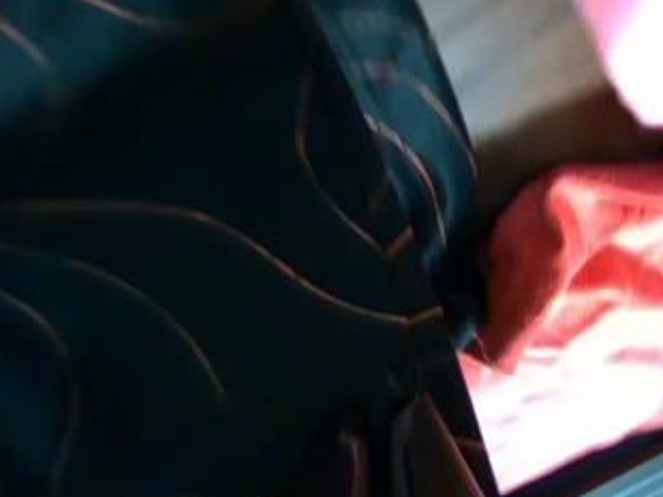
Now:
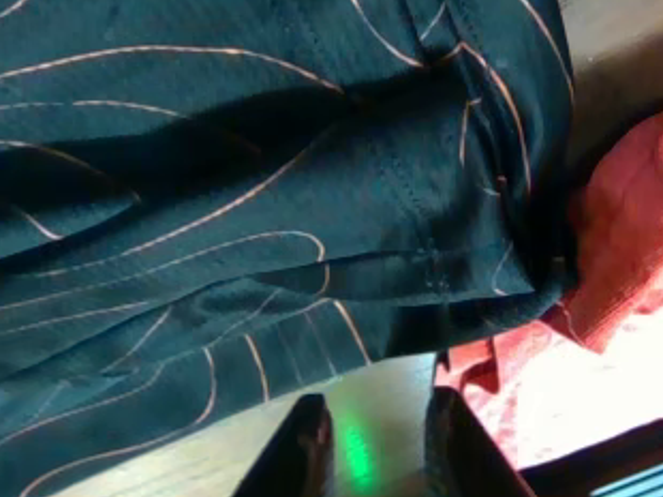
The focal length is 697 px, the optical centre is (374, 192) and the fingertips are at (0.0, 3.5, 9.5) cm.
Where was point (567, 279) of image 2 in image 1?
[479, 314]
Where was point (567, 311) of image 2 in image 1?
[481, 341]
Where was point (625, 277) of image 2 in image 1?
[524, 309]
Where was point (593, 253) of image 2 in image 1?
[500, 293]
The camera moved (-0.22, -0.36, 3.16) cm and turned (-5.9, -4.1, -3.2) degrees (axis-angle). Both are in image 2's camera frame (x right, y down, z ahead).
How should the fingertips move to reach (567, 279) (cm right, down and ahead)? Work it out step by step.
In image 1: (479, 314)
Lens distortion: small
Without the rotation = (479, 314) rotated by (5.9, 4.1, 3.2) degrees = (524, 249)
Shift in x = 524 - 567 = -43 px
Pixels from centre = 524 - 374 = 150 px
Depth = (focal length * move right - pixels from centre * move ahead) / shift = (697 * (-0.22) - 150 * 3.16) / (-43) = (-153.34 - 474) / (-43) = -627.34 / (-43) = 14.6 cm
Right of the camera = (x - centre x) * depth / focal length = (567 - 374) * 14.6 / 697 = 4.0 cm
Down from the camera = (y - centre y) * depth / focal length = (279 - 192) * 14.6 / 697 = 1.8 cm
Offset = (right, down, depth) - fingertips = (4.0, 1.8, 14.6) - (0.0, 3.5, 9.5) = (4.0, -1.7, 5.1) cm
Between the fingers? no
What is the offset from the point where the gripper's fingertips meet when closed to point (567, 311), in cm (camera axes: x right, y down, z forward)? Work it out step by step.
In image 1: (481, 341)
Lens distortion: small
Without the rotation = (481, 341) rotated by (5.9, 4.1, 3.2) degrees = (524, 276)
Shift in x = 524 - 567 = -43 px
Pixels from centre = 524 - 374 = 150 px
Depth = (focal length * move right - pixels from centre * move ahead) / shift = (697 * (-0.22) - 150 * 3.16) / (-43) = (-153.34 - 474) / (-43) = -627.34 / (-43) = 14.6 cm
Right of the camera = (x - centre x) * depth / focal length = (567 - 374) * 14.6 / 697 = 4.0 cm
Down from the camera = (y - centre y) * depth / focal length = (311 - 192) * 14.6 / 697 = 2.5 cm
Offset = (right, down, depth) - fingertips = (4.0, 2.5, 14.6) - (0.0, 3.5, 9.5) = (4.0, -1.0, 5.1) cm
Between the fingers? no
